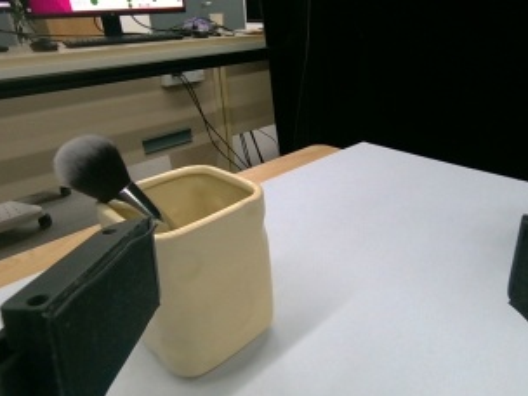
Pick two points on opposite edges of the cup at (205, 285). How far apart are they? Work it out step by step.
Actual size ≈ 13.6 cm
Opposite edges: (200, 165), (209, 370)
Apparent size = √((209 - 200)² + (370 - 165)²) = 205 px
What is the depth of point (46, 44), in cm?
122.4
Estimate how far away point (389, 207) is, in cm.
43.3
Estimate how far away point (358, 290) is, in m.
0.309
